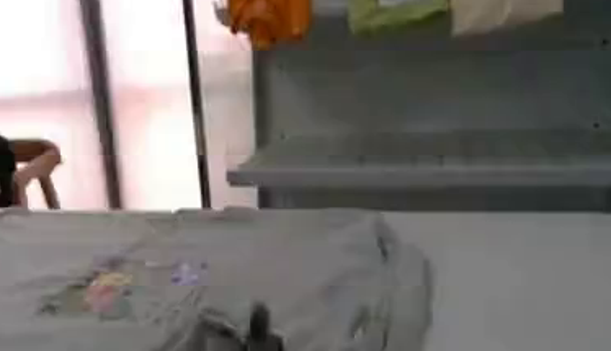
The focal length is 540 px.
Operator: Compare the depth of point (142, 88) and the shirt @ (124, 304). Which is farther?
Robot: Point (142, 88)
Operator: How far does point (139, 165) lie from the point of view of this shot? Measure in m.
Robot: ~1.99 metres
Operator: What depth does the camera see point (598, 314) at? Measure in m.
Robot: ~0.41 metres
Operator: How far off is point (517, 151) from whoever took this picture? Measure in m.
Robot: ~1.27 metres
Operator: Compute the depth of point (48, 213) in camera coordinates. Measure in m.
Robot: ~0.74 metres
